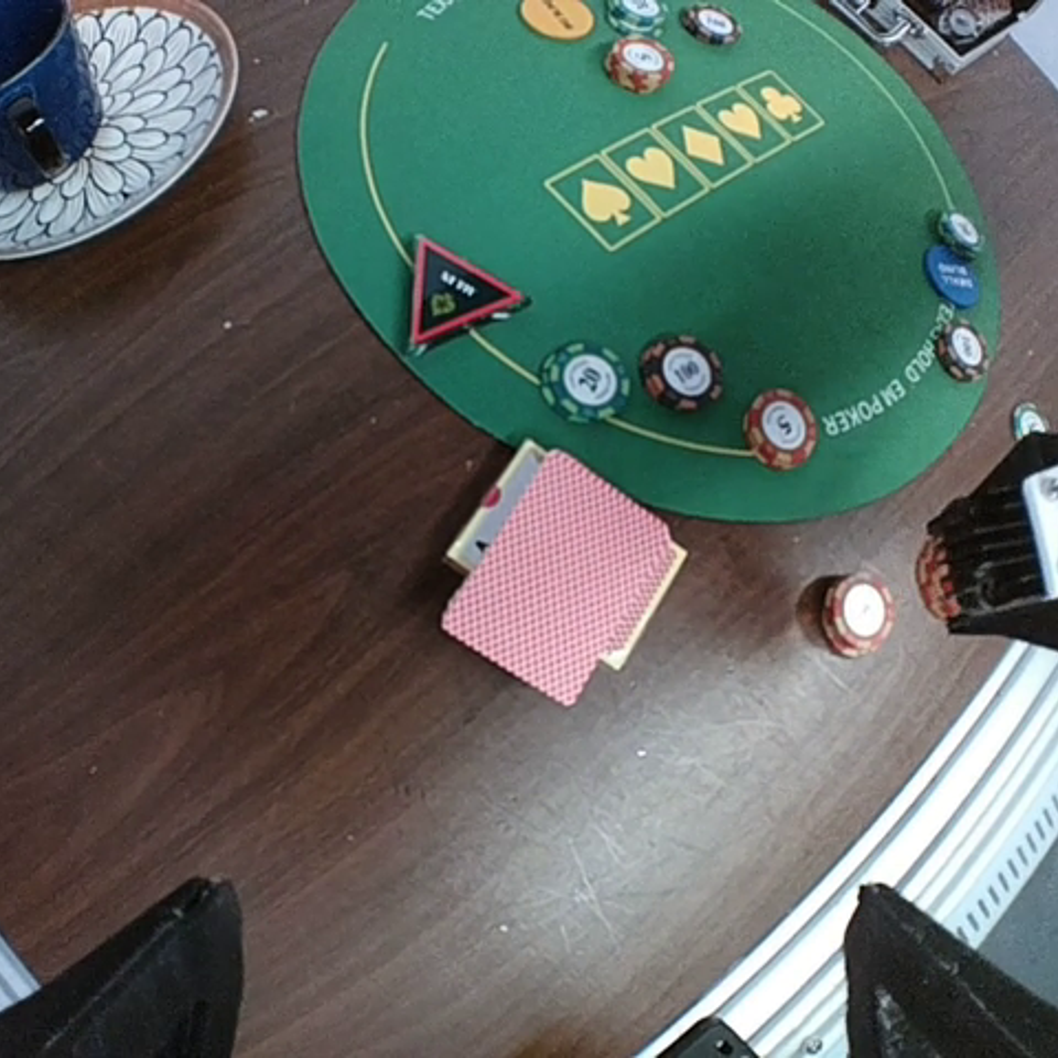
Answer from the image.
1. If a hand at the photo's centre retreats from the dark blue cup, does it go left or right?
right
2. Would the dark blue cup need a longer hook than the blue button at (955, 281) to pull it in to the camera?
no
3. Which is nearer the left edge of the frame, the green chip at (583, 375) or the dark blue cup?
the dark blue cup
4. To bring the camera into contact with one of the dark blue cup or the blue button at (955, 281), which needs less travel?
the dark blue cup
